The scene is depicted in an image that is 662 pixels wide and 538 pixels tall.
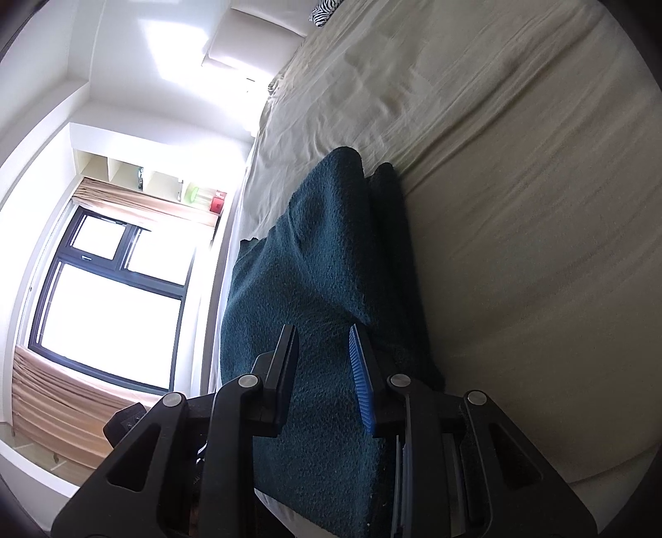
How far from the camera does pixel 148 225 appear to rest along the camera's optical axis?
2.152 metres

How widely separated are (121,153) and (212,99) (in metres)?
0.964

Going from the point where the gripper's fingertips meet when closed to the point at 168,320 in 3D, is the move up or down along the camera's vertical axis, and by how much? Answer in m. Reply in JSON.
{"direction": "down", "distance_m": 0.471}

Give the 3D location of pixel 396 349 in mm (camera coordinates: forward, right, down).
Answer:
(115, 34, 39)

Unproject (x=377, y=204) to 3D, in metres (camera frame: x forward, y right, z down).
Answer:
(0.178, 0.037, -0.044)

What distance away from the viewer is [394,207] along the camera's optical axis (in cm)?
17.0

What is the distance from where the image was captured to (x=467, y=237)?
0.123 metres

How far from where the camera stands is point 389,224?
165mm

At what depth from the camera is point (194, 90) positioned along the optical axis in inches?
63.58

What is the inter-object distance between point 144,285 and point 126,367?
2.645ft

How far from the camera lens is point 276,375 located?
0.279ft

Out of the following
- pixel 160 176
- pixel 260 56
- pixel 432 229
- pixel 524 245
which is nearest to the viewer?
pixel 524 245

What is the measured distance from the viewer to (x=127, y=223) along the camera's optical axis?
6.874 feet

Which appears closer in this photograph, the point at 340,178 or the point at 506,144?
the point at 506,144

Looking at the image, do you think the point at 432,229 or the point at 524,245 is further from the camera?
the point at 432,229

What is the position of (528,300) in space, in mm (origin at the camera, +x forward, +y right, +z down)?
(87, 89, 15)

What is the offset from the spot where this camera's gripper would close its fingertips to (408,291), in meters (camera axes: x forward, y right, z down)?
(0.014, 0.047, -0.022)

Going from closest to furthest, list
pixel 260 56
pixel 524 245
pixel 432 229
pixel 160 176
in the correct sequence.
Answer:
pixel 524 245
pixel 432 229
pixel 260 56
pixel 160 176

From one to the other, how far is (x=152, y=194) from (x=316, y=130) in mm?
2579

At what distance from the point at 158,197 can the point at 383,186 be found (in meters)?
2.744

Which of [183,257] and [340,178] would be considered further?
[183,257]

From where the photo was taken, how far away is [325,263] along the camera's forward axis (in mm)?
174

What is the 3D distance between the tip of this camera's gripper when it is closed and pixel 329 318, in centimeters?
3.7

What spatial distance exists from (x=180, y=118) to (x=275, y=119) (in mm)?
1751

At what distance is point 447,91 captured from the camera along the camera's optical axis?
15.4cm

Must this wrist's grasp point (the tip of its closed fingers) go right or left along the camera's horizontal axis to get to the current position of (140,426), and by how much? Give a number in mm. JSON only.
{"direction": "left", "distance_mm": 57}

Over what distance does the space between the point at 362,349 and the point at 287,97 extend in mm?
986
